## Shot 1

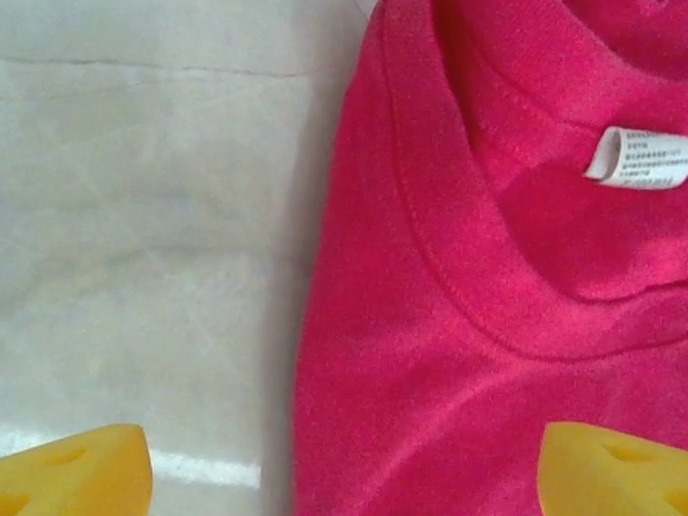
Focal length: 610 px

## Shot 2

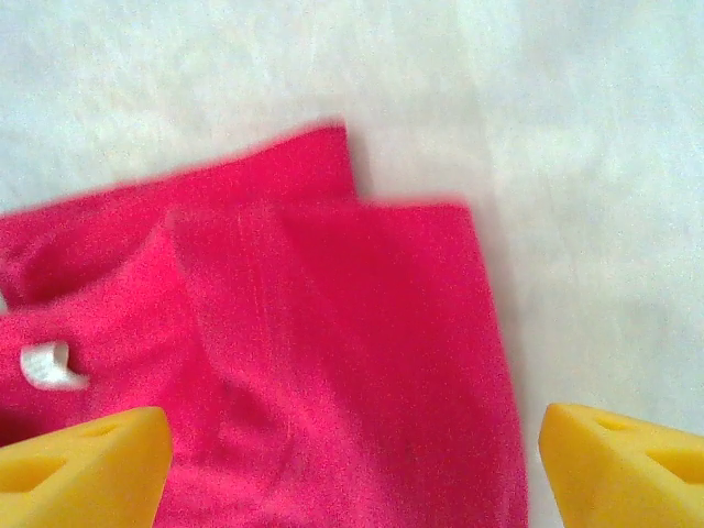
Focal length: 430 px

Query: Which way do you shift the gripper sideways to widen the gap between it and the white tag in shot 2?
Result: Right
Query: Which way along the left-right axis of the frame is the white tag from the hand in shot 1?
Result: Right
